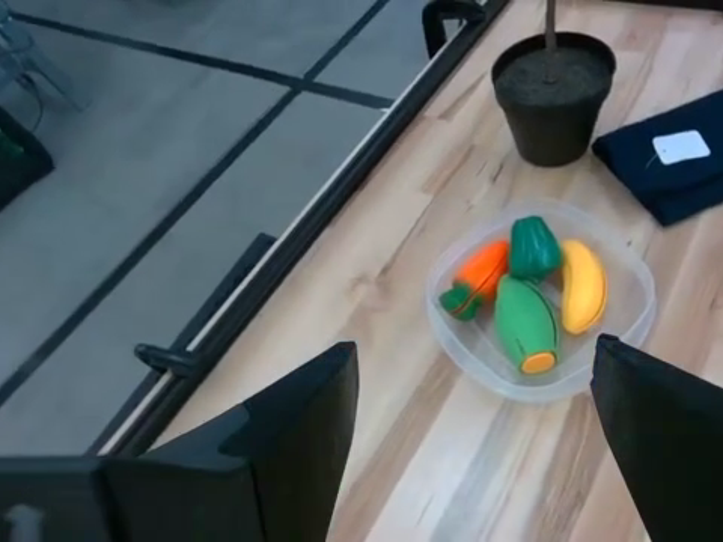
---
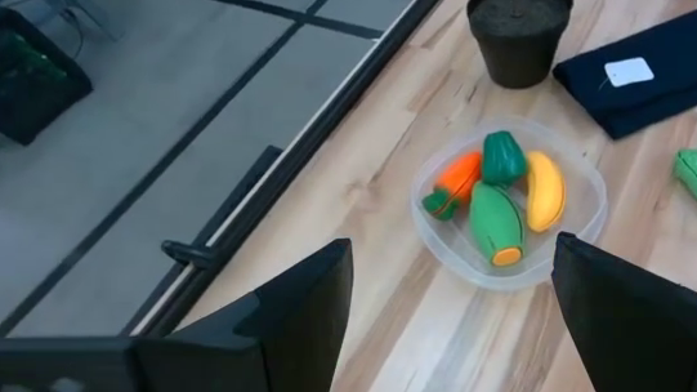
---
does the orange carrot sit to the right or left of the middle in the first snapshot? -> right
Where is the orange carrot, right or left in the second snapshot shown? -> right
